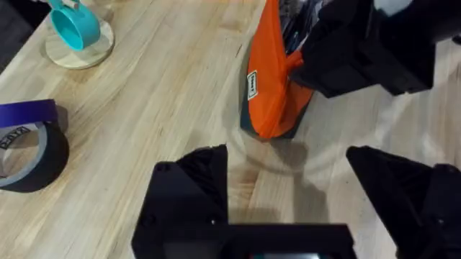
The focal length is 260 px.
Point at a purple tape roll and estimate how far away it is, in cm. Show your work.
Position in the image: (19, 114)
Endpoints: (26, 101), (29, 123)
Apparent size = sqrt((29 - 26)^2 + (123 - 101)^2) = 22 px
True size: about 2.5 cm
Depth = focal length * true size / apparent size = 260 * 2.5 / 22 = 29.5 cm
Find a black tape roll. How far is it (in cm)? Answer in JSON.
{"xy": [37, 175], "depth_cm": 30.6}
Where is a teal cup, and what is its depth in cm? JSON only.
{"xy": [75, 22], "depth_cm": 32.2}
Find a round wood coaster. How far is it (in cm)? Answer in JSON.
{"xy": [73, 60], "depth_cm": 39.1}
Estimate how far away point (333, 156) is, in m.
0.358
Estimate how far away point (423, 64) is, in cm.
17.1
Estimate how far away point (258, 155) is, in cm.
35.6
